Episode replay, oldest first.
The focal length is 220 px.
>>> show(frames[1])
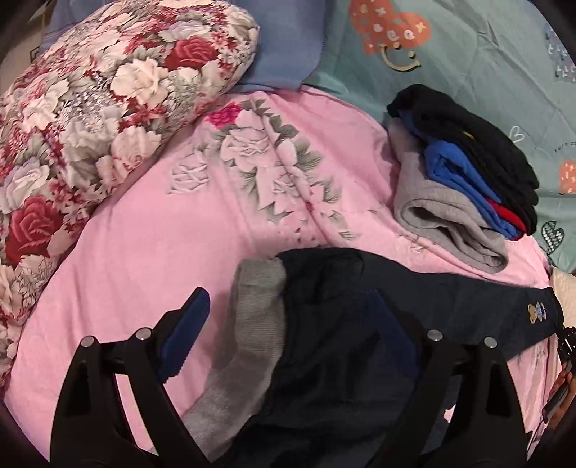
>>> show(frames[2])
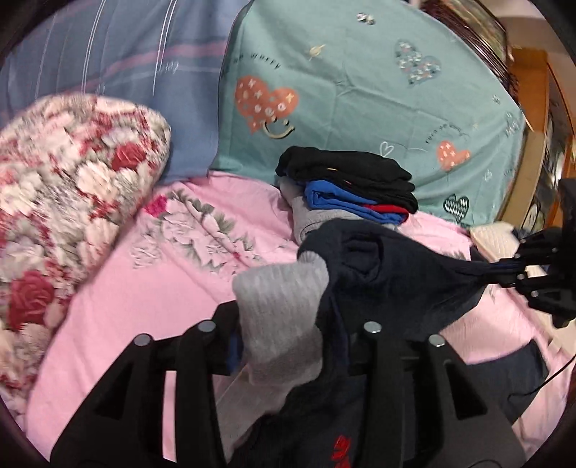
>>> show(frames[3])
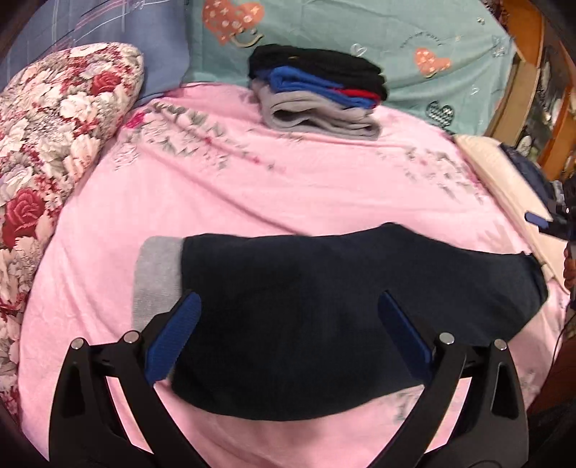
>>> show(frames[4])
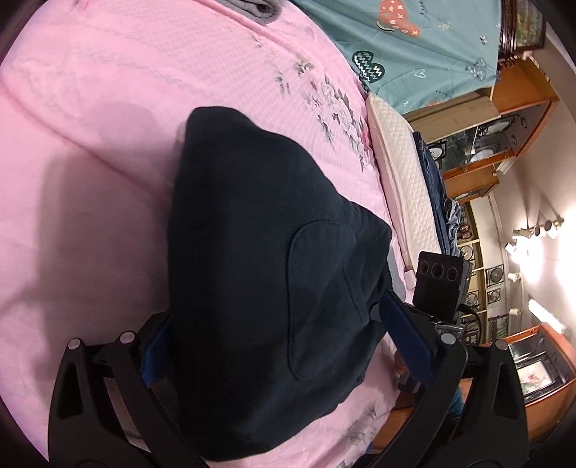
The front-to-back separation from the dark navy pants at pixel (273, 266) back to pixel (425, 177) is 51.8 centimetres.
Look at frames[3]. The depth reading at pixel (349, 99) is 34.4 centimetres.
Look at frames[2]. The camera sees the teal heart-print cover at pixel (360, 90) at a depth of 45.6 centimetres.
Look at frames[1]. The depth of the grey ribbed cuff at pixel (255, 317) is 14.5 centimetres.
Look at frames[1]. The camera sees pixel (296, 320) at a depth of 15.0 centimetres.
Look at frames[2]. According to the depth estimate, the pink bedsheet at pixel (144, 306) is 22.1 centimetres from the camera.
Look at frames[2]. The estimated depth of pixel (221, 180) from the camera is 46.8 centimetres.
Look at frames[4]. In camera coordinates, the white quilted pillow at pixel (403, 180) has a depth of 56.6 centimetres.
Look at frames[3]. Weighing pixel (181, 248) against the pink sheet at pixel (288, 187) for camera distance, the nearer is pixel (181, 248).
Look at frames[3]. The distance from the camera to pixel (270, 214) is 25.4 centimetres.
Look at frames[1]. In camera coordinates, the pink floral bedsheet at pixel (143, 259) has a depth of 17.9 centimetres.
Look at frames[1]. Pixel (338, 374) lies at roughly 14.7 centimetres from the camera.
